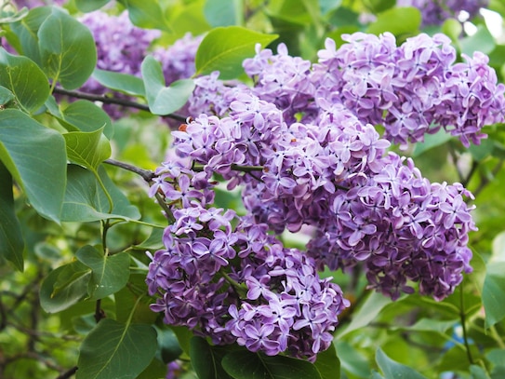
Jaw opening for the thin twig at 112,101 (m)? Just the number.
0.004
Find the depth of the green leaf at 228,50. I need it in m. Just the number.
0.598
